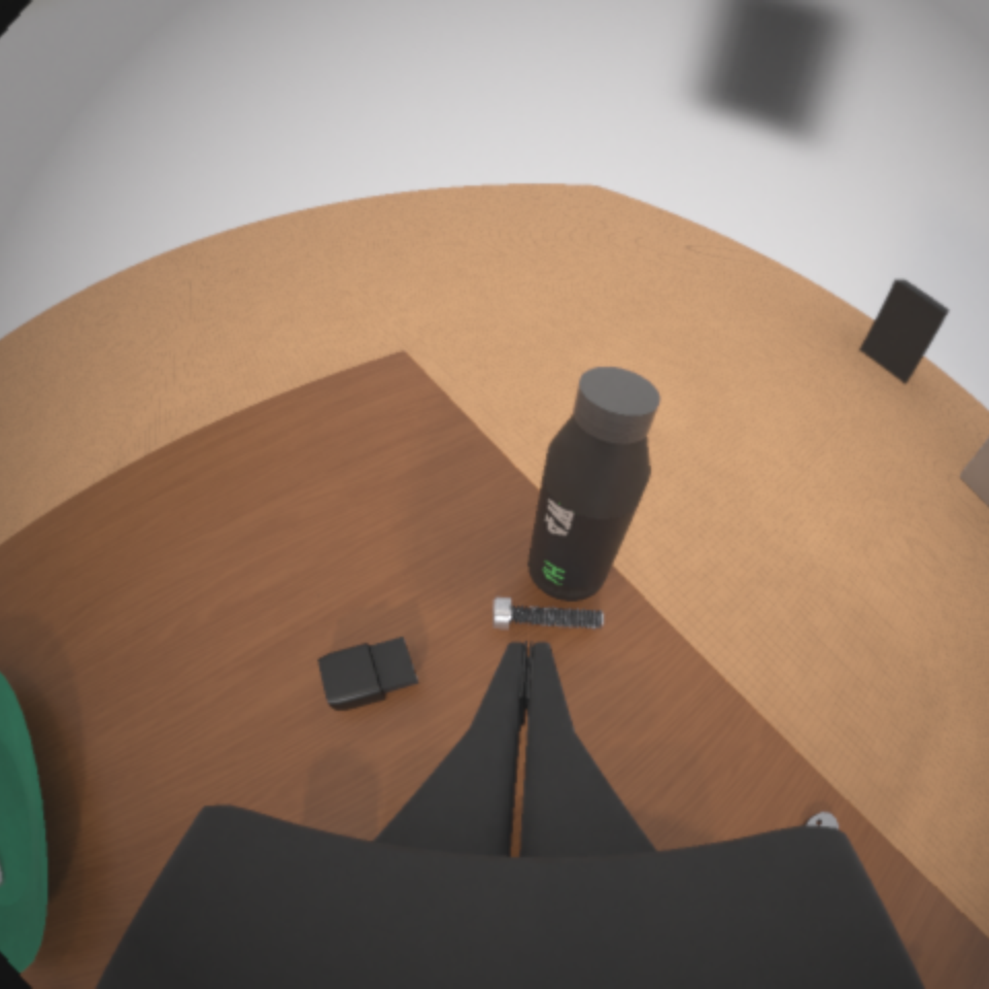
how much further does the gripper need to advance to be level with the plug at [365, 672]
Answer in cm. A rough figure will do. I'd say 1 cm.
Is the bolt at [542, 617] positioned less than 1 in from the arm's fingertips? No
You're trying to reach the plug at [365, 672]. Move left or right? left
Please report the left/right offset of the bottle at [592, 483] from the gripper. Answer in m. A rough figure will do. My estimate is 0.02 m right.
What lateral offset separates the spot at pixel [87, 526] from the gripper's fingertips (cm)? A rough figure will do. Approximately 32 cm left.
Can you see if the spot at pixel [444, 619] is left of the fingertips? Yes
